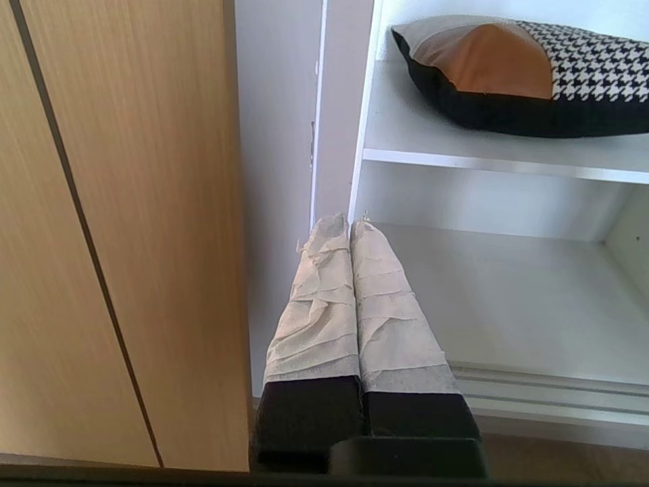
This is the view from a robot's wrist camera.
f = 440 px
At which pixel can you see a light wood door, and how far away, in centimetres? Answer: (52, 224), 40.9 cm
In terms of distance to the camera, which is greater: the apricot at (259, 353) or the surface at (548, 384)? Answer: Not visible
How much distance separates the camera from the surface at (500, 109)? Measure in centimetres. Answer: 66.0 cm
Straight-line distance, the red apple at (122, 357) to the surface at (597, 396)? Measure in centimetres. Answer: Not visible
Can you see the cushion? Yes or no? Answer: Yes
